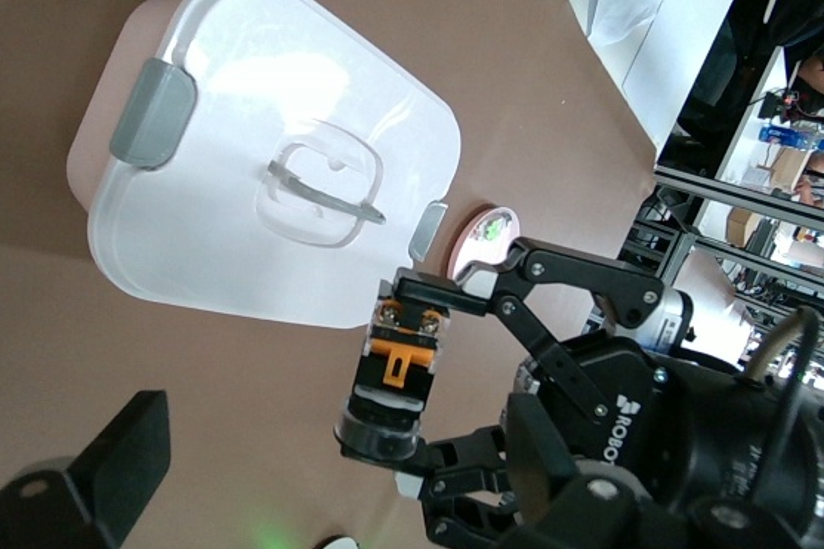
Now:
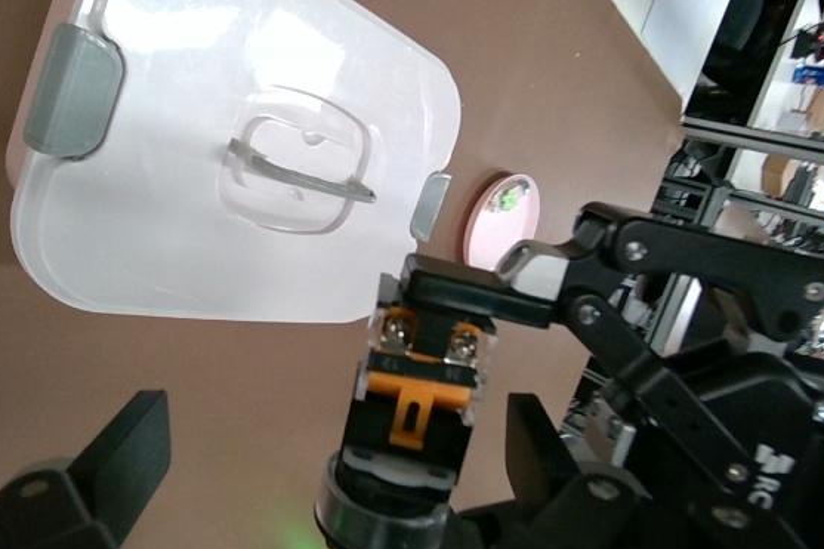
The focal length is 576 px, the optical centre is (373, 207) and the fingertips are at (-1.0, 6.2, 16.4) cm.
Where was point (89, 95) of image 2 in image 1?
[167, 117]
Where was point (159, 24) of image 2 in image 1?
[227, 63]
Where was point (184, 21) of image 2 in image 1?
[246, 62]
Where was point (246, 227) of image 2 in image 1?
[274, 237]
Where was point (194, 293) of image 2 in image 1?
[228, 291]
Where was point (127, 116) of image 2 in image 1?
[193, 136]
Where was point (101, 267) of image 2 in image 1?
[157, 261]
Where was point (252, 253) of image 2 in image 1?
[277, 260]
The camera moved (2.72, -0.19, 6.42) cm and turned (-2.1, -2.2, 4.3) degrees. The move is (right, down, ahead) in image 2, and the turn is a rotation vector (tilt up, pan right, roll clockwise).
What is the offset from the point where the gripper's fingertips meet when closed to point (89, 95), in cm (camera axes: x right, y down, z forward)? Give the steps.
In image 1: (167, 117)
Lens distortion: small
Without the rotation = (167, 117) rotated by (2.1, 2.2, -4.3) degrees = (184, 111)
Disparity in x = 184 - 89 = 95 px
Pixels from centre = 184 - 373 = -189 px
Depth = (focal length × move right - pixels from centre × move ahead) / disparity = (576 × 2.72 - (-189) × 6.42) / 95 = (1566.72 - (-1213.38)) / 95 = 2780.1 / 95 = 29.3 cm
Right of the camera ≈ -14.6 cm
Down from the camera ≈ -5.8 cm
From the fingertips = (right, down, depth) - fingertips = (-14.6, -5.8, 29.3) - (-1.0, 6.2, 16.4) = (-13.6, -12.0, 12.9) cm
Is that point where the fingertips would close? no
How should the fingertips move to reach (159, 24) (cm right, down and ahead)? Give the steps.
In image 1: (227, 63)
Lens distortion: small
Without the rotation = (227, 63) rotated by (2.1, 2.2, -4.3) degrees = (238, 52)
Disparity in x = 238 - 159 = 79 px
Pixels from centre = 238 - 373 = -135 px
Depth = (focal length × move right - pixels from centre × move ahead) / disparity = (576 × 2.72 - (-135) × 6.42) / 79 = (1566.72 - (-866.7)) / 79 = 2433.42 / 79 = 30.8 cm
Right of the camera = (x - centre x) × depth / focal length = (159 - 373) × 30.8 / 576 = -11.4 cm
Down from the camera = (y - centre y) × depth / focal length = (24 - 207) × 30.8 / 576 = -9.8 cm
From the fingertips = (right, down, depth) - fingertips = (-11.4, -9.8, 30.8) - (-1.0, 6.2, 16.4) = (-10.4, -16.0, 14.4) cm
Is that point where the fingertips would close? no
